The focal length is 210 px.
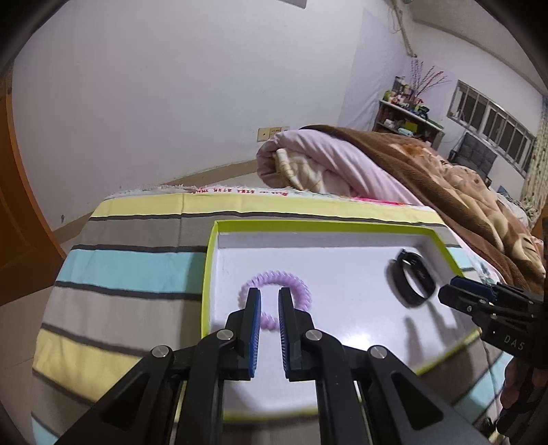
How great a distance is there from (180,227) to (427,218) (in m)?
0.395

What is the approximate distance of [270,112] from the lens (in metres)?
1.133

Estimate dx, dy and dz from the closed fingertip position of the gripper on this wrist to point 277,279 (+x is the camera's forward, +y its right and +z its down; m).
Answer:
(0.046, 0.005, -0.001)

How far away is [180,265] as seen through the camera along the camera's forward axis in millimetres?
179

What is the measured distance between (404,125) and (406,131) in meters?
0.165

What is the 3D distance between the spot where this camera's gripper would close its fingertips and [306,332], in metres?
0.054

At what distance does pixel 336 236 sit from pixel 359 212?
0.091 meters

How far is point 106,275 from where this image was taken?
0.503 ft

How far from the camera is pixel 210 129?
99.0 centimetres

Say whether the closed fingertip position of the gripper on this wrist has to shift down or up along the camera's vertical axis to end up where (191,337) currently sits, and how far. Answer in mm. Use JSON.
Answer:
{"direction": "down", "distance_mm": 38}

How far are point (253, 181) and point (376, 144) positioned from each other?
0.884 metres

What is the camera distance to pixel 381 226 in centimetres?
21.6

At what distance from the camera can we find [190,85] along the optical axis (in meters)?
0.752

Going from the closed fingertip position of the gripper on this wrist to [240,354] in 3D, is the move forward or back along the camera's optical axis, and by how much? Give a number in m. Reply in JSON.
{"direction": "back", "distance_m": 0.058}

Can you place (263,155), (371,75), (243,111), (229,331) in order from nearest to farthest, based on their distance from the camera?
(229,331) → (263,155) → (243,111) → (371,75)

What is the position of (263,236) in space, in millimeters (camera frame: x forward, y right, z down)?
(199, -8, -2)

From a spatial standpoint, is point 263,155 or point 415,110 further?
point 415,110

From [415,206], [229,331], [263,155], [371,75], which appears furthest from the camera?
[371,75]

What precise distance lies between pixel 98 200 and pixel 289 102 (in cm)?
127.9

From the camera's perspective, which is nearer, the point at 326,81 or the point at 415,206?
the point at 415,206

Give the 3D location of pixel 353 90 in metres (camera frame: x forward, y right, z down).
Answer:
(1.390, 0.705, -1.288)

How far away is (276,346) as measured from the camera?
0.458ft

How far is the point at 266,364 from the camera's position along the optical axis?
0.129 meters

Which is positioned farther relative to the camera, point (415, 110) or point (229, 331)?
point (415, 110)

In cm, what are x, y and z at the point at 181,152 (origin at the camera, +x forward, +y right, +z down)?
(97.6, -48.1, -46.1)

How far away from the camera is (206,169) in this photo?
3.746ft

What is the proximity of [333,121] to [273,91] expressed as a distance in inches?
28.20
